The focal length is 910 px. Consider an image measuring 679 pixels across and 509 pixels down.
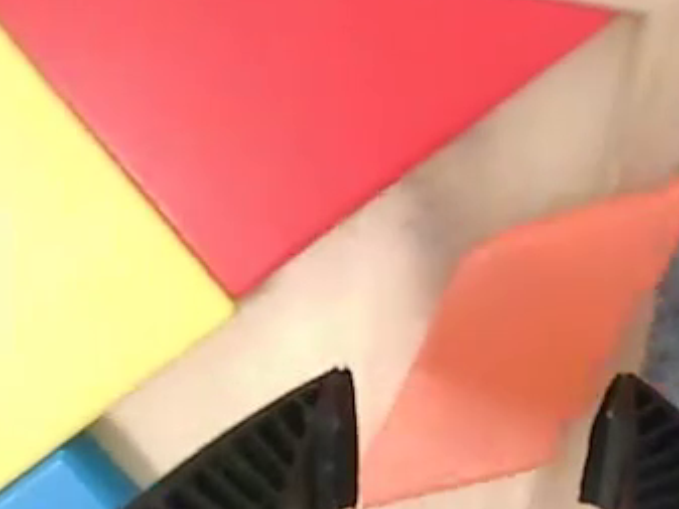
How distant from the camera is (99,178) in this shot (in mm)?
135

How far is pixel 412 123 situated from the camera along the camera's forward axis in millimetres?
128

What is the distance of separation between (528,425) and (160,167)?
0.065 metres

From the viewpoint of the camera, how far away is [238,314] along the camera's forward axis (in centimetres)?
14.7

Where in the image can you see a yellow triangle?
(29, 238)

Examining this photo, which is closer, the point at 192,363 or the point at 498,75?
the point at 498,75

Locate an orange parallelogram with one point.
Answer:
[520, 328]

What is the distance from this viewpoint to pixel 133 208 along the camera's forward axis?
136mm

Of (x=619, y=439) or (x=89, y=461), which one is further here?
(x=89, y=461)

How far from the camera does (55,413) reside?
146 mm

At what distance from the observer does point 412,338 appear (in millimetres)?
144

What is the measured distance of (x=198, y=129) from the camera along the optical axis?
0.132 metres

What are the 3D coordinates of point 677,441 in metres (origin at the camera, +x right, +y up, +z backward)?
(0.041, -0.023, -0.107)

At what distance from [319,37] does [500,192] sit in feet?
0.117

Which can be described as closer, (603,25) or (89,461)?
(603,25)

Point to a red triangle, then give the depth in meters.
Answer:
(250, 75), 0.129 meters

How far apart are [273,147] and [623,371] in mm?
63

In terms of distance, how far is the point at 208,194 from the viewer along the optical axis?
13.4 centimetres

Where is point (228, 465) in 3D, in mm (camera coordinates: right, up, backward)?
(-13, -25, -107)

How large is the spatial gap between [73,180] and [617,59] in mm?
81
